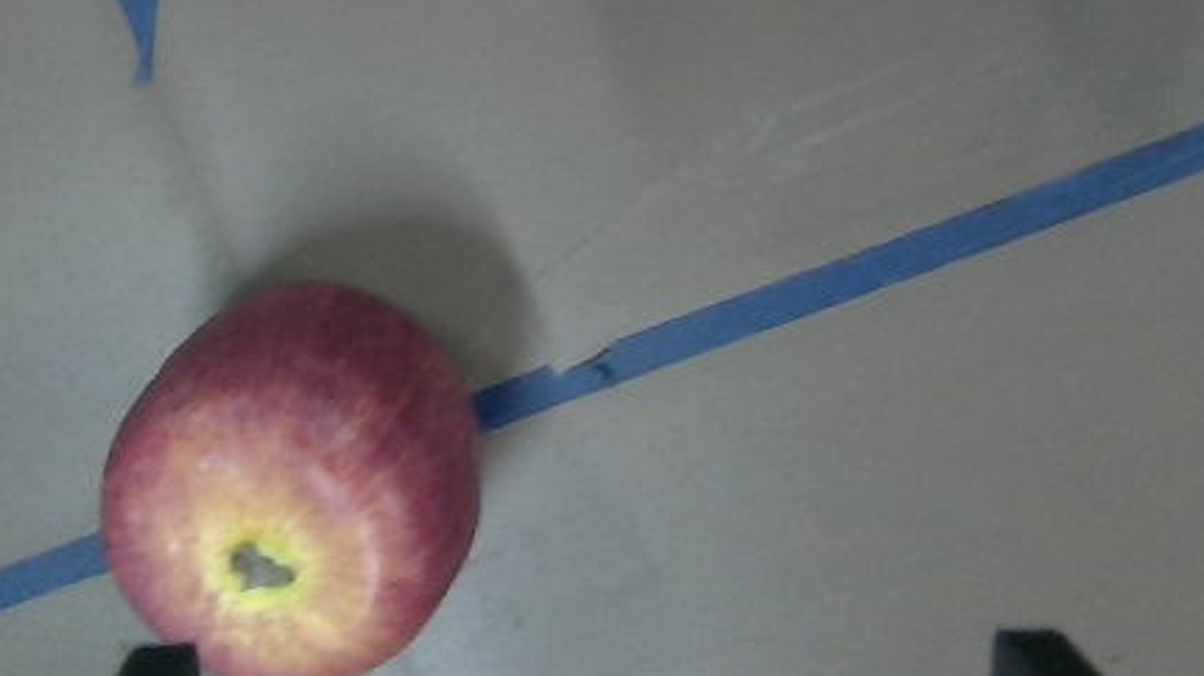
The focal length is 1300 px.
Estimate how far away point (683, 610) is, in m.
0.307
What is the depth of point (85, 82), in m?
0.293
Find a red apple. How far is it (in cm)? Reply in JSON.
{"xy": [291, 484], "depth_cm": 23.9}
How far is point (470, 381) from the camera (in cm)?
30.0
